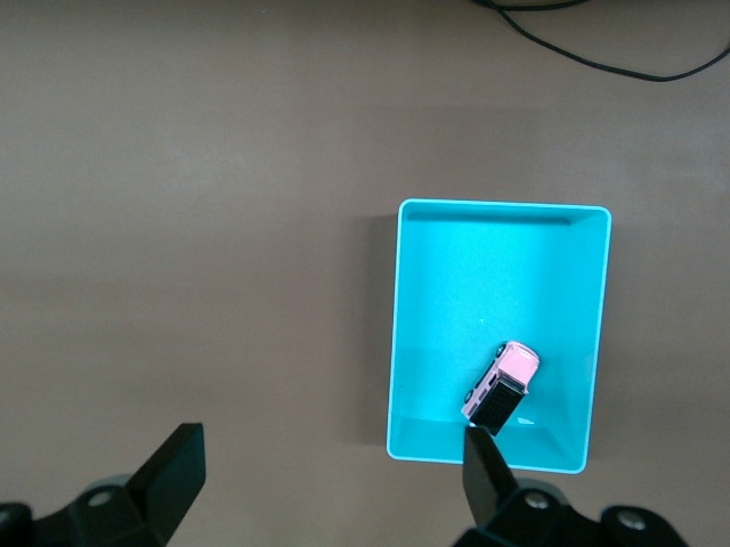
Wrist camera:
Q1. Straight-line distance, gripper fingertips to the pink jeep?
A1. 44.7 cm

